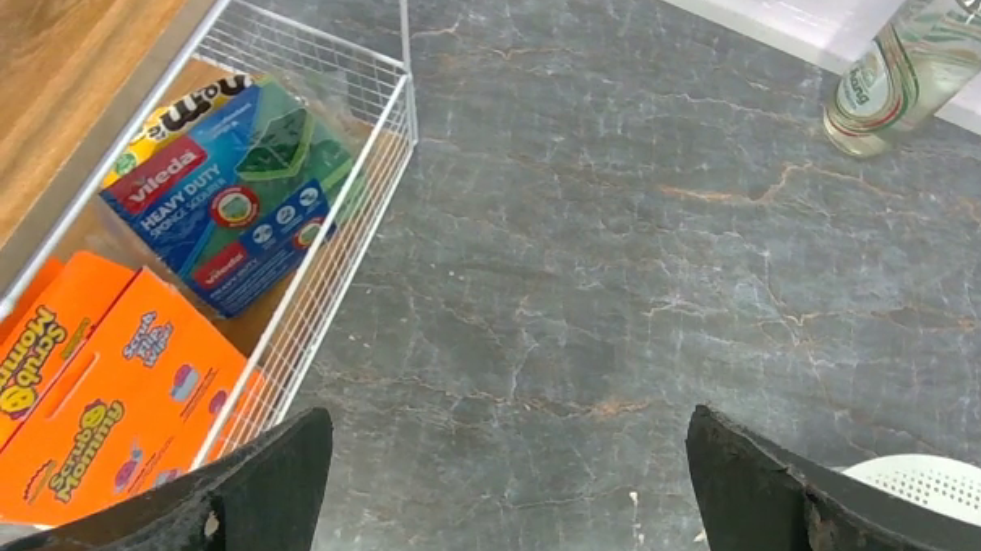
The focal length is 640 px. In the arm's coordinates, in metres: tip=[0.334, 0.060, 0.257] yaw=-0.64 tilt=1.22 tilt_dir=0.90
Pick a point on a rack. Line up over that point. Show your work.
Rack: at (333, 276)
Where the gripper would land: (473, 512)
Gap right in the picture ≈ -0.090 m
Gap up in the picture ≈ 0.140 m
Picture right, in the arm's axes = (cos(yaw), sin(yaw)) = (cos(-0.64), sin(-0.64)) = (0.802, -0.597)
Picture up, in the arm's axes = (-sin(yaw), cos(yaw)) = (0.597, 0.802)
Move = gap right × picture right + gap up × picture up = -0.090 × (0.802, -0.597) + 0.140 × (0.597, 0.802) = (0.011, 0.166) m
New position = tip + move = (0.334, 0.060) + (0.011, 0.166) = (0.345, 0.226) m
Length of the move = √(0.011² + 0.166²) = 0.166 m
Lined up before moving (within 0.02 m)? 0.166 ≥ 0.02, so no
